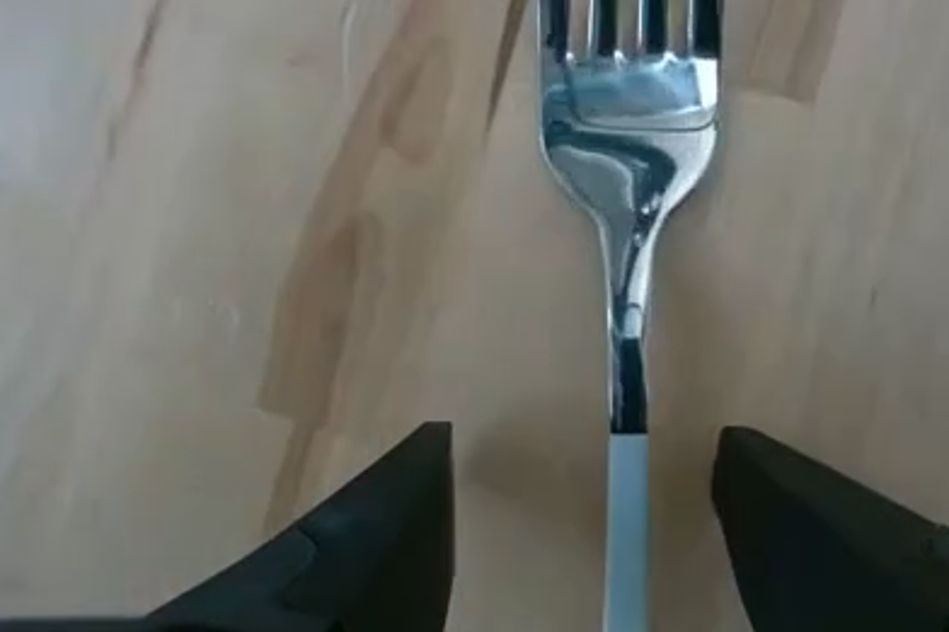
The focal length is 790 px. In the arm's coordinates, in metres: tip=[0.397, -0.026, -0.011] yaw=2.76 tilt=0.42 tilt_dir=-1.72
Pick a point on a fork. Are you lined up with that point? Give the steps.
Fork: pixel (628, 146)
Spot straight below the gripper: (592, 459)
Error right in the picture ≈ 0.006 m
Error up in the picture ≈ 0.042 m
Picture right, in the arm's axes = (cos(yaw), sin(yaw)) = (cos(2.76), sin(2.76)) = (-0.928, 0.372)
Picture up, in the arm's axes = (-sin(yaw), cos(yaw)) = (-0.372, -0.928)
Move = error right · picture right + error up · picture up = 0.006 · (-0.928, 0.372) + 0.042 · (-0.372, -0.928) = (-0.021, -0.037) m
New position = tip + move = (0.397, -0.026) + (-0.021, -0.037) = (0.376, -0.063) m
Distance to move = √((-0.021)² + (-0.037)²) = 0.043 m
Lined up (within 0.02 m)? 0.043 ≥ 0.02, so no
